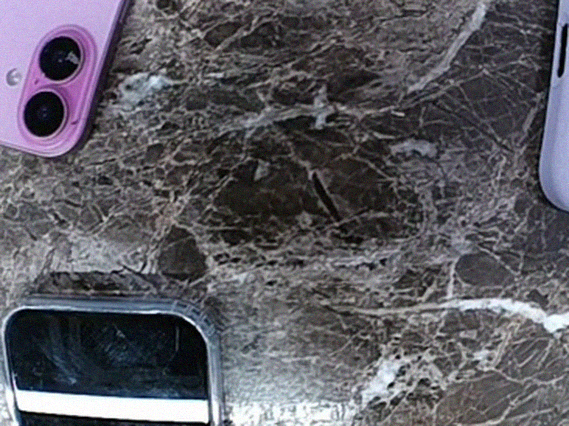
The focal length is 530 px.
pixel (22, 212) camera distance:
6.5 inches.
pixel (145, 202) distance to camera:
6.5 inches.
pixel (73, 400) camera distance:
6.3 inches.
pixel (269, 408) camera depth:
6.8 inches.
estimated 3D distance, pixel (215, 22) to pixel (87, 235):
3.1 inches.
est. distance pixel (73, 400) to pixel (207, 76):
4.5 inches.
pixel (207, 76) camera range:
6.4 inches.
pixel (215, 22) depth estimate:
6.3 inches.
